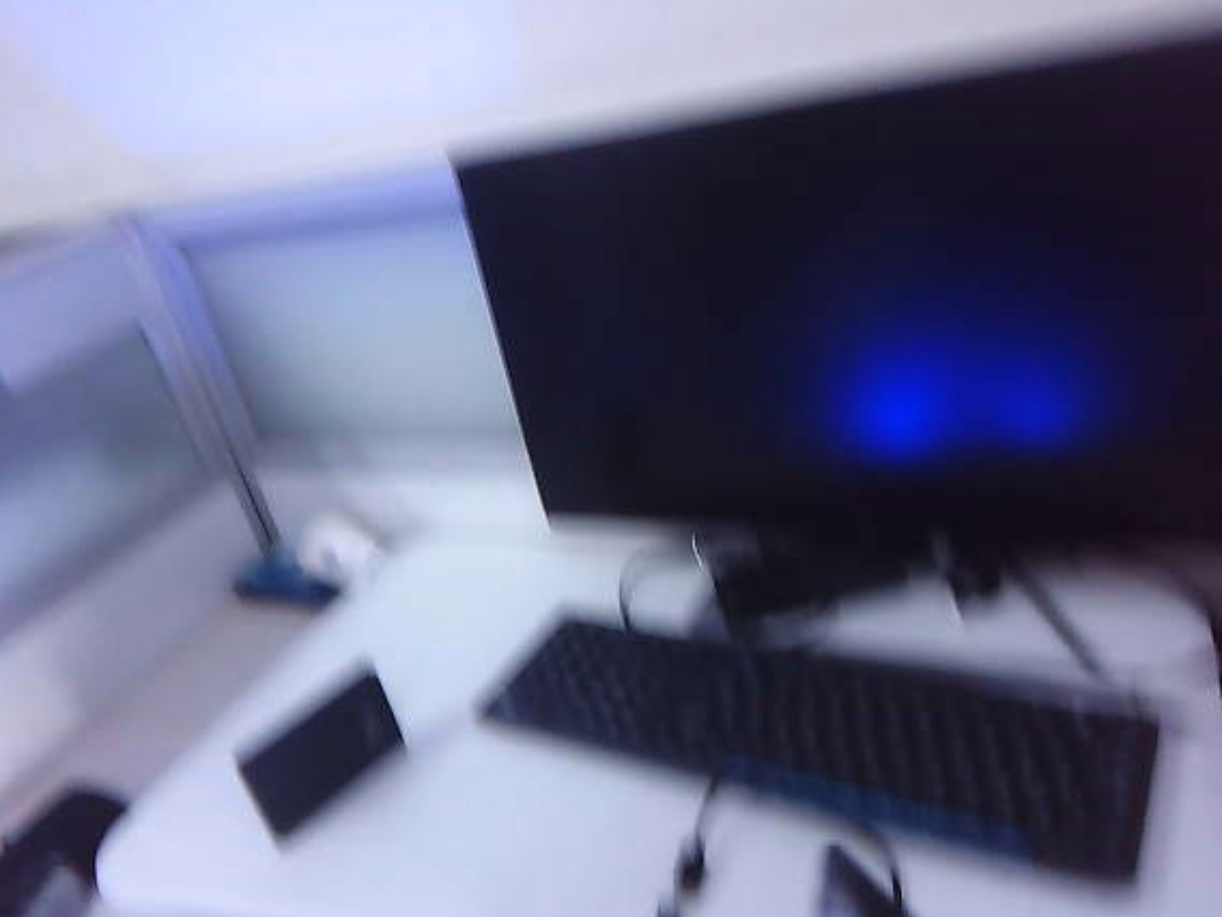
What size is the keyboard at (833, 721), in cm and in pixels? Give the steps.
Actual span: about 42.8 cm
Endpoints: (534, 650), (1147, 797)
Span in the image = sqrt((1147 - 534)^2 + (797 - 650)^2) = 630 px
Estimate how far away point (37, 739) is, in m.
0.94
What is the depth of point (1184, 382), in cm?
56.5
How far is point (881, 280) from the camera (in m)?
0.62
